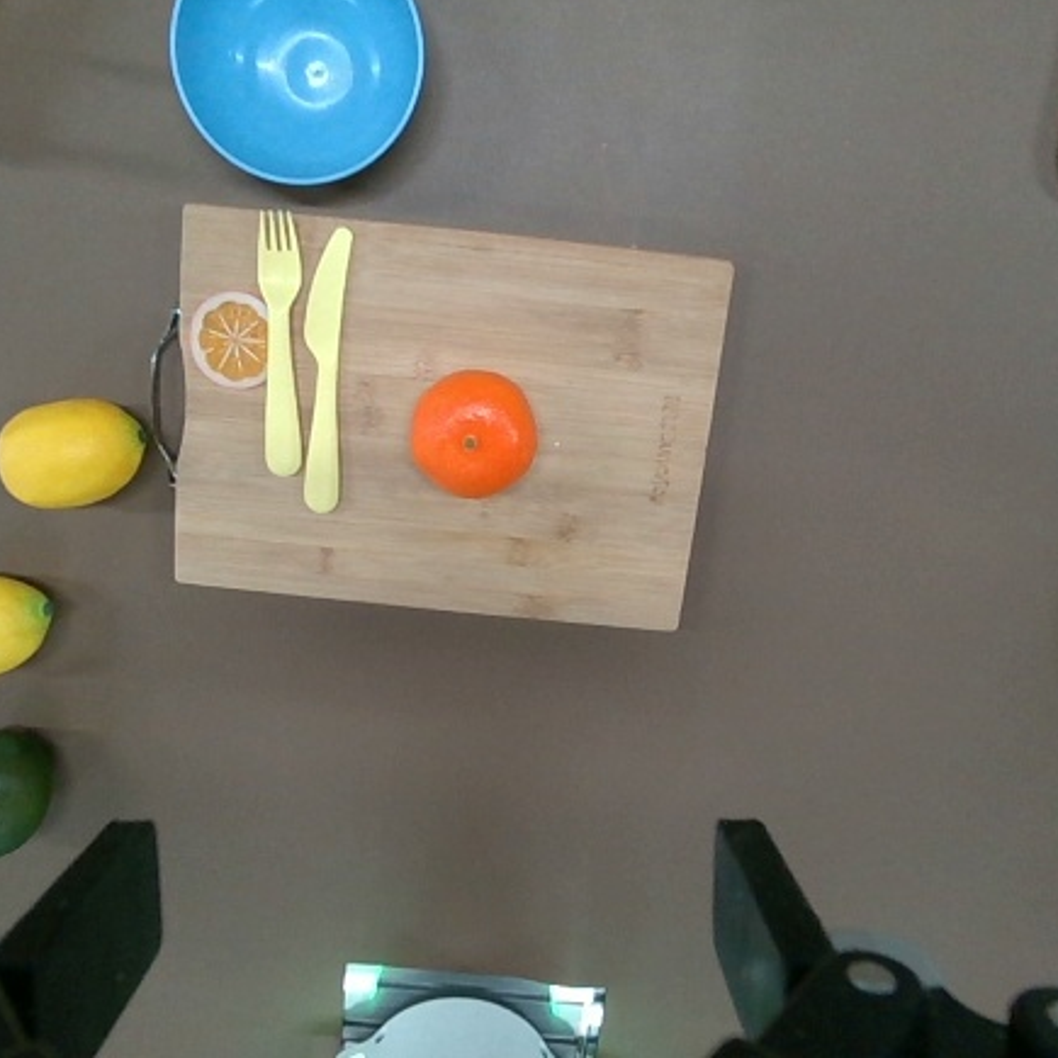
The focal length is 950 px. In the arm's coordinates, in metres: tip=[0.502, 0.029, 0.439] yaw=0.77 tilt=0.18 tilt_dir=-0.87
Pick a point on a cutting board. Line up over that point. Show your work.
Cutting board: at (606, 334)
Spot straight below the gripper: (488, 415)
Gap right in the picture ~ 0.072 m
Gap up in the picture ~ 0.038 m
Picture right, in the arm's axes = (cos(yaw), sin(yaw)) = (cos(0.77), sin(0.77)) = (0.718, 0.696)
Picture up, in the arm's axes = (-sin(yaw), cos(yaw)) = (-0.696, 0.718)
Move = gap right * picture right + gap up * picture up = 0.072 * (0.718, 0.696) + 0.038 * (-0.696, 0.718) = (0.025, 0.077) m
Goal = tip + move = (0.502, 0.029) + (0.025, 0.077) = (0.527, 0.106) m
Length of the move = sqrt(0.025**2 + 0.077**2) = 0.081 m
Lined up to begin with (within 0.02 m)? 0.081 >= 0.02, so no
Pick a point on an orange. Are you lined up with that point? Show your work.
Orange: at (473, 431)
Spot straight below the gripper: (488, 415)
Gap right in the picture ~ -0.008 m
Gap up in the picture ~ -0.009 m
Picture right, in the arm's axes = (cos(yaw), sin(yaw)) = (cos(0.77), sin(0.77)) = (0.718, 0.696)
Picture up, in the arm's axes = (-sin(yaw), cos(yaw)) = (-0.696, 0.718)
Move = gap right * picture right + gap up * picture up = -0.008 * (0.718, 0.696) + (-0.009) * (-0.696, 0.718) = (0.001, -0.012) m
Goal = tip + move = (0.502, 0.029) + (0.001, -0.012) = (0.503, 0.017) m
Length of the move = sqrt(0.001**2 + (-0.012)**2) = 0.012 m
Lined up (within 0.02 m)? 0.012 < 0.02, so yes
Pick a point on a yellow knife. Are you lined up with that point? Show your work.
Yellow knife: at (327, 297)
Spot straight below the gripper: (488, 415)
Gap right in the picture ~ -0.096 m
Gap up in the picture ~ 0.063 m
Picture right, in the arm's axes = (cos(yaw), sin(yaw)) = (cos(0.77), sin(0.77)) = (0.718, 0.696)
Picture up, in the arm's axes = (-sin(yaw), cos(yaw)) = (-0.696, 0.718)
Move = gap right * picture right + gap up * picture up = -0.096 * (0.718, 0.696) + 0.063 * (-0.696, 0.718) = (-0.113, -0.022) m
Goal = tip + move = (0.502, 0.029) + (-0.113, -0.022) = (0.389, 0.007) m
Length of the move = sqrt((-0.113)**2 + (-0.022)**2) = 0.115 m
Lined up (within 0.02 m)? 0.115 >= 0.02, so no
